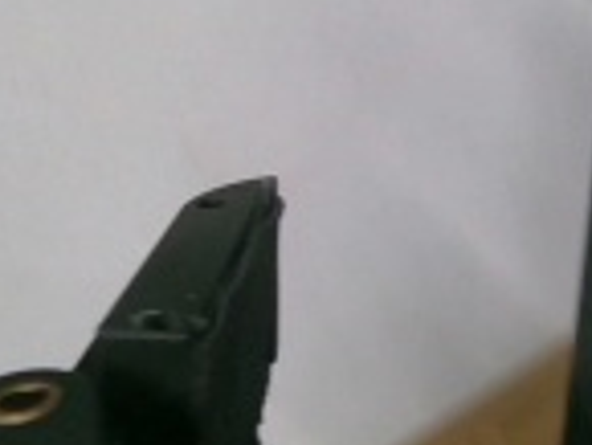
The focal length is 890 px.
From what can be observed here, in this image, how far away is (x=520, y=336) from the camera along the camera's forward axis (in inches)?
6.04

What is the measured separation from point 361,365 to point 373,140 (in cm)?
4.5

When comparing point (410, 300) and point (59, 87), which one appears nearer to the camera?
point (410, 300)

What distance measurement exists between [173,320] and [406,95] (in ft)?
0.378

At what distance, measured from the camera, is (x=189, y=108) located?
7.49 inches

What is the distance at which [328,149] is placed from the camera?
0.584 ft

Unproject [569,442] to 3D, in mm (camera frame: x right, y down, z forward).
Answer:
(42, 33, 133)

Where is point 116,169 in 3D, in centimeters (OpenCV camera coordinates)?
(-3.6, -1.1, 18.8)

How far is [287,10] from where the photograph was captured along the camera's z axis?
0.195m

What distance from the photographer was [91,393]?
70 millimetres

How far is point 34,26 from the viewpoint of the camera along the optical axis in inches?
8.29

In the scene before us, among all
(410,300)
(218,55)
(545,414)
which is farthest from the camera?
(218,55)

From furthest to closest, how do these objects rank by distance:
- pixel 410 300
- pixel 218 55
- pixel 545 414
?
pixel 218 55 → pixel 410 300 → pixel 545 414

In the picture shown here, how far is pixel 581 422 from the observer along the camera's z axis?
133 millimetres

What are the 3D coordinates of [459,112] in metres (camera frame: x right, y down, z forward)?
(0.033, -0.022, 0.174)

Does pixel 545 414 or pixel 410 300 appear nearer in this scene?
pixel 545 414

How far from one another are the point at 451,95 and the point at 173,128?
5.8 centimetres

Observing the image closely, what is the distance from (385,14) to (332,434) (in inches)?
3.50

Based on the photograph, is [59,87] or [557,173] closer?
[557,173]

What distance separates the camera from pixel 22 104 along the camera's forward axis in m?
0.202

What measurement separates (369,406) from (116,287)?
2.18 inches

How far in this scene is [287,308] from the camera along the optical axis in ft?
0.547

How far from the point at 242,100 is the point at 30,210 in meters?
0.049
